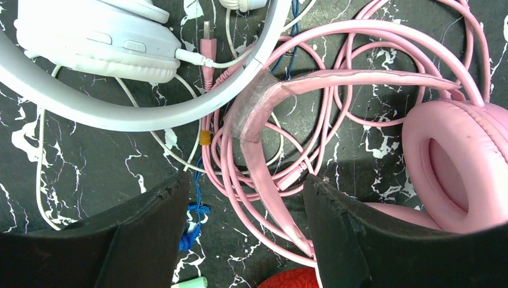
**Question:** After rotating the image 180 degrees, does the pink headphones at (456, 127) appear to the left of the white headphones at (113, 42)?
**Answer:** Yes.

**Question:** If you had to point to where the pink headphones at (456, 127) isn't, would you point left or right of centre?
**Answer:** Left.

**Question:** If the photo is rotated 90 degrees clockwise, which ends up farther right: the white headphones at (113, 42) or the pink headphones at (456, 127)?
**Answer:** The white headphones.

**Question:** Zoomed in at the bottom of this image and scrolling up, which of the pink headphones at (456, 127) or the white headphones at (113, 42) comes into view first?
**Answer:** The pink headphones.

